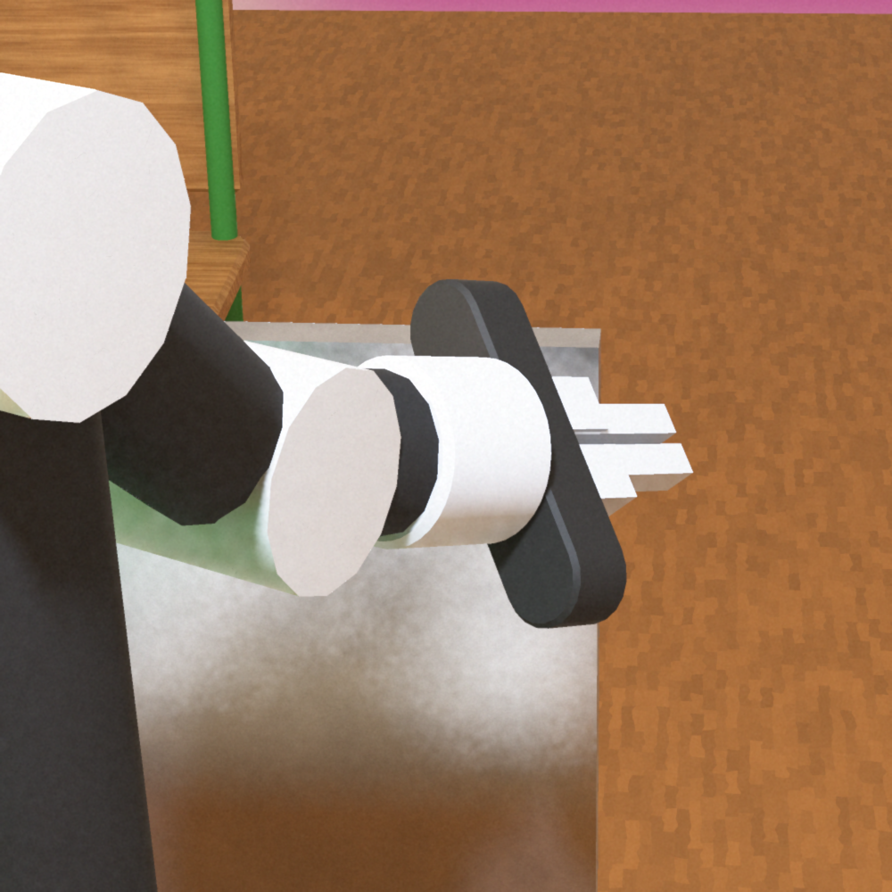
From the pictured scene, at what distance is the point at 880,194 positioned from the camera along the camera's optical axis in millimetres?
3964

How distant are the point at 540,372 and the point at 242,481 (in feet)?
0.644

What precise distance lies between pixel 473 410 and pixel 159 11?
5.478ft

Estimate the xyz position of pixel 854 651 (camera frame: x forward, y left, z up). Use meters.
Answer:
(2.646, -0.451, -0.227)

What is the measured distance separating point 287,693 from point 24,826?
44.4cm

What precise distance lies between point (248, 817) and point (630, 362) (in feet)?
7.552

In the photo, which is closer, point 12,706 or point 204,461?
point 12,706

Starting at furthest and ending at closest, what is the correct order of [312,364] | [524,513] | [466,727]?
1. [466,727]
2. [524,513]
3. [312,364]

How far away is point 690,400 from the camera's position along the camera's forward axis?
3252 mm

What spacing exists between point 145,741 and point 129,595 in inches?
3.02

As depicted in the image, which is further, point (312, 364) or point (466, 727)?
point (466, 727)

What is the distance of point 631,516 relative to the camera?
116.12 inches

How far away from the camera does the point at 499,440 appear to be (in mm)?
875

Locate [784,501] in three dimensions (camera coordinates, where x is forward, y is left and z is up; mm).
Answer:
(2975, -419, -69)

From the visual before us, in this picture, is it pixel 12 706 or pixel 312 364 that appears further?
pixel 312 364

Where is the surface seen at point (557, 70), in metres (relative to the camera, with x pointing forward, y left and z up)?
(4.632, -0.216, 0.723)

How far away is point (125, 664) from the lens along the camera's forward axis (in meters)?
0.650

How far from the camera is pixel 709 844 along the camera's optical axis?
2.325 meters

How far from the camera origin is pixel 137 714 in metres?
1.094

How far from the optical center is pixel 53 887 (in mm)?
650

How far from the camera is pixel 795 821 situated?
235.6 centimetres

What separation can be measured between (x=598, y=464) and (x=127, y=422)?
30.7 centimetres

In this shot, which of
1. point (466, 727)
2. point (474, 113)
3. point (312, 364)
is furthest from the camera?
point (474, 113)
